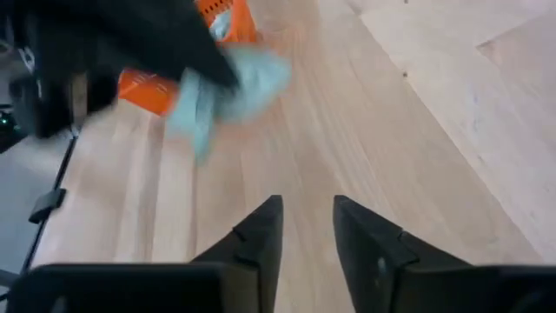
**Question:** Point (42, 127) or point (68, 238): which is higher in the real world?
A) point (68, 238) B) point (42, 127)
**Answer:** B

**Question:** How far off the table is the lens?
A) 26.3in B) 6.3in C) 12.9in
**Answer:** B

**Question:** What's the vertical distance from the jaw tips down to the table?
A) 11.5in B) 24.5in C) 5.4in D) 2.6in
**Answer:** D

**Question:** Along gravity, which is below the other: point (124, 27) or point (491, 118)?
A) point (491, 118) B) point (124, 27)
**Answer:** A

